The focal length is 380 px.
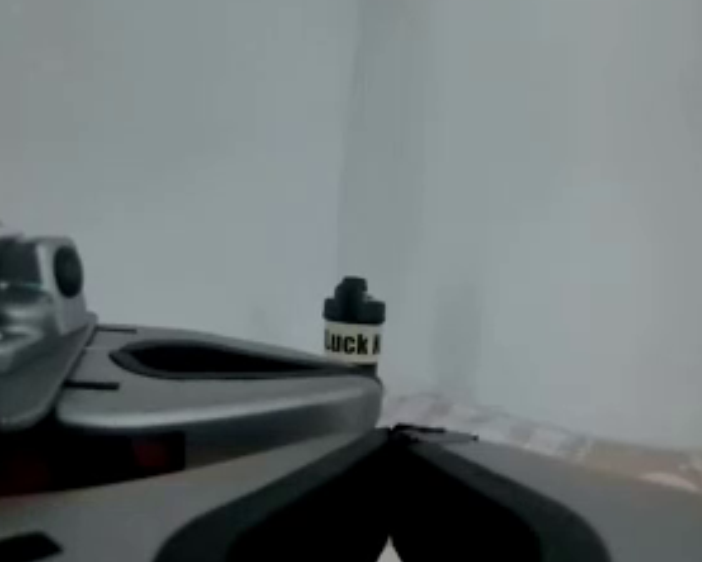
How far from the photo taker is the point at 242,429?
0.321 ft

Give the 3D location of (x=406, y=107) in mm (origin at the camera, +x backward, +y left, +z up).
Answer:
(-774, -118, 379)

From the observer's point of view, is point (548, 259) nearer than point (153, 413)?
No

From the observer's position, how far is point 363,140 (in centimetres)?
85.9

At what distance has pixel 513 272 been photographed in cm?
59.7

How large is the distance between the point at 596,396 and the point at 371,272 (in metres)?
0.493

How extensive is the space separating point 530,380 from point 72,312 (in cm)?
60.6

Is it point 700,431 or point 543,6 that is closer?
point 700,431

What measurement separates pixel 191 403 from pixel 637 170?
2.020ft

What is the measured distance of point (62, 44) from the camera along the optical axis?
45.4 cm

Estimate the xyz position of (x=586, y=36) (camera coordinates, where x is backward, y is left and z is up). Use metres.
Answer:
(-0.500, -0.400, 0.414)

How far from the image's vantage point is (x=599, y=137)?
0.497 metres

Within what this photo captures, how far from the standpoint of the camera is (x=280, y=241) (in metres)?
0.787

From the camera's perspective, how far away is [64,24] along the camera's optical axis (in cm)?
44.8

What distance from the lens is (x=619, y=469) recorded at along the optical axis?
37.6 cm

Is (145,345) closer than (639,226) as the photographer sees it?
Yes

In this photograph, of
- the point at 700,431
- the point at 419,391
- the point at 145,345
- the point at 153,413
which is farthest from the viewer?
the point at 419,391

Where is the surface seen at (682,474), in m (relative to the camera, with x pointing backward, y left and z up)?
(-0.333, -0.377, -0.241)

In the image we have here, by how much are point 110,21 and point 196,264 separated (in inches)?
17.44

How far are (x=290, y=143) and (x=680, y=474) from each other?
34.06 inches

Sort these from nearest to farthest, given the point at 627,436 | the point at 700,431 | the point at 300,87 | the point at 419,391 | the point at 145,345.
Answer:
1. the point at 145,345
2. the point at 700,431
3. the point at 627,436
4. the point at 419,391
5. the point at 300,87

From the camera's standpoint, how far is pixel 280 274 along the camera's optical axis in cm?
79.2

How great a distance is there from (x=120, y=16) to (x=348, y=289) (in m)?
0.594
